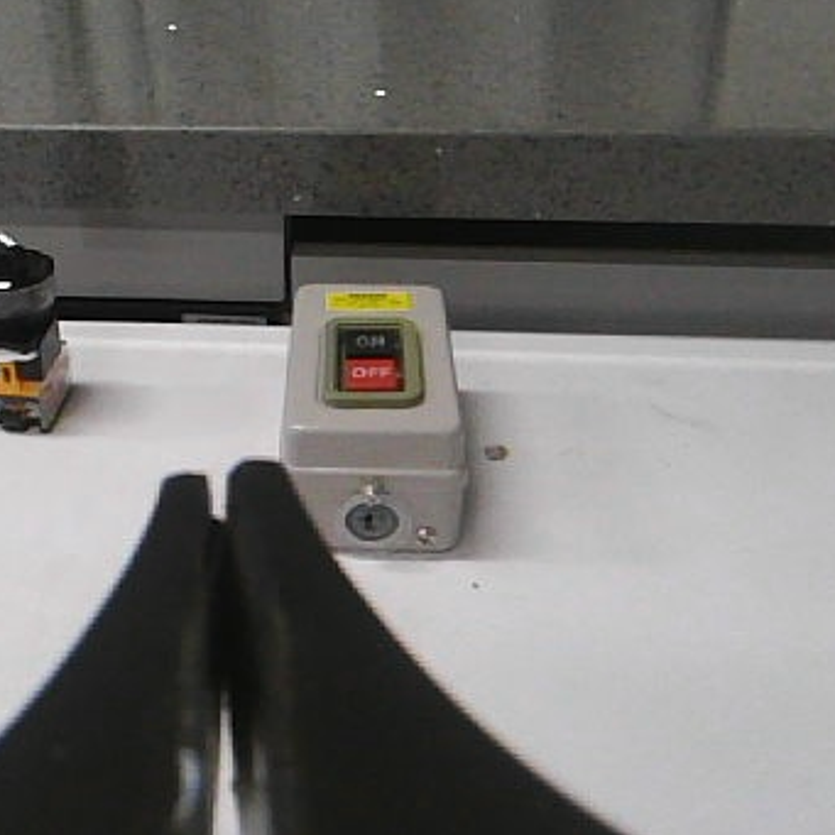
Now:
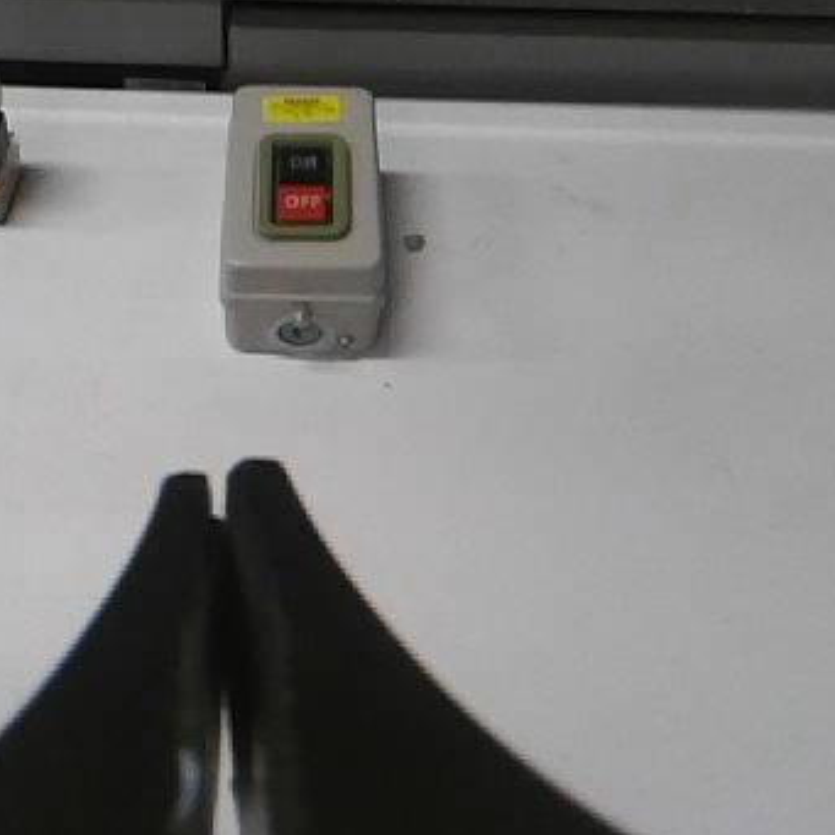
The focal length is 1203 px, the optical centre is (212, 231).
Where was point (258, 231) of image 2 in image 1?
[323, 399]
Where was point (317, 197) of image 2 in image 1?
[386, 368]
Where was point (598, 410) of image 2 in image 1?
[730, 616]
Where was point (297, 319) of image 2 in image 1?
[369, 498]
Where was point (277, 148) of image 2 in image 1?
[343, 330]
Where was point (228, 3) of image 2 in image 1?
[291, 223]
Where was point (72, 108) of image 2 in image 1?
[128, 338]
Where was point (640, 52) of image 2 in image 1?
[723, 278]
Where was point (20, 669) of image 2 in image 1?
out of view
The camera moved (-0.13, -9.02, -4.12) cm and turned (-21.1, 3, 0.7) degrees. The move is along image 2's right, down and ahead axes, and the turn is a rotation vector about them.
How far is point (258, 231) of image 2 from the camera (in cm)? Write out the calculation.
In image 1: (323, 399)
Lens distortion: small
With the camera's turn undone = (323, 399) rotated by (21.1, -3, -0.7) degrees = (260, -51)
Disparity in y = -51 - 231 = -282 px
Pixels from centre = -51 - 231 = -282 px
Depth = (focal length * move down - pixels from centre * move ahead) / disparity = (1203 * (-9.02) - (-282) * (-4.12)) / (-282) = (-10851.06 - 1161.84) / (-282) = -12012.9 / (-282) = 42.6 cm
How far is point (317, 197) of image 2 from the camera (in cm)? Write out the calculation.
In image 1: (386, 368)
Lens distortion: small
With the camera's turn undone = (386, 368) rotated by (21.1, -3, -0.7) degrees = (324, -84)
Disparity in y = -84 - 197 = -281 px
Pixels from centre = -84 - 231 = -315 px
Depth = (focal length * move down - pixels from centre * move ahead) / disparity = (1203 * (-9.02) - (-315) * (-4.12)) / (-281) = (-10851.06 - 1297.8) / (-281) = -12148.86 / (-281) = 43.2 cm
